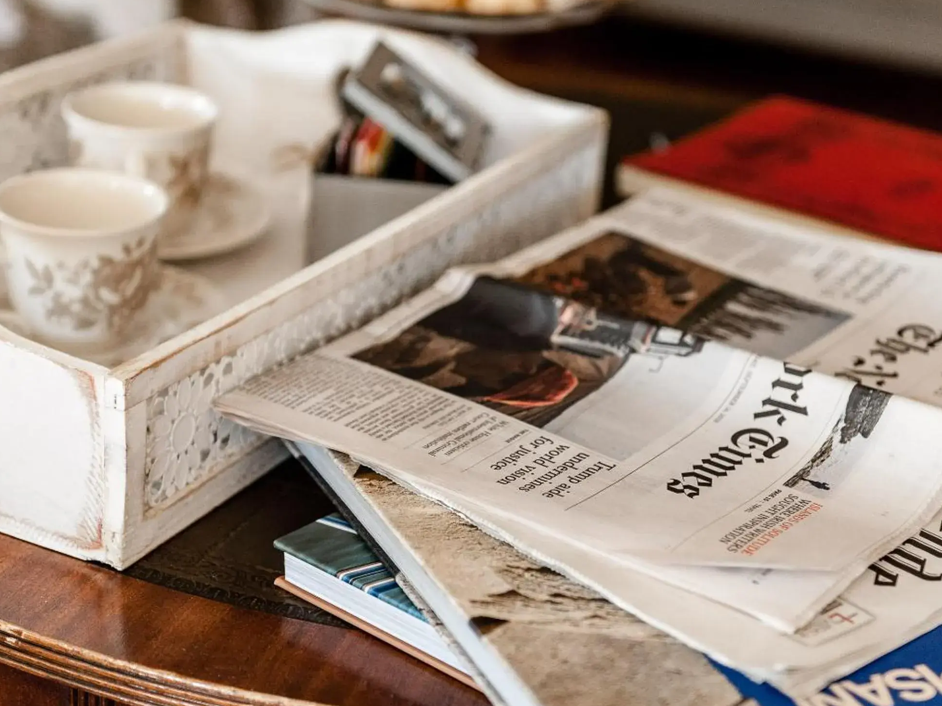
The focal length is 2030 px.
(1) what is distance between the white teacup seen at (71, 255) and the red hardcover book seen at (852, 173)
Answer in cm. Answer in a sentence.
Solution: The white teacup seen at (71, 255) and the red hardcover book seen at (852, 173) sit about 49 cm from each other.
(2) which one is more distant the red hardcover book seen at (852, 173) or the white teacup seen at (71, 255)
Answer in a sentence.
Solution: Of the red hardcover book seen at (852, 173) and the white teacup seen at (71, 255), the more distant from the viewpoint is the red hardcover book.
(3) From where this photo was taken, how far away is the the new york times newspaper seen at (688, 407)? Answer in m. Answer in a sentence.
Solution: The z-distance from the camera to the the new york times newspaper seen at (688, 407) is 0.85 m.
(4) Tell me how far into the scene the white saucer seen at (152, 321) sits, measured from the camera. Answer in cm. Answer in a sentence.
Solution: The white saucer seen at (152, 321) sits 93 cm from the camera.
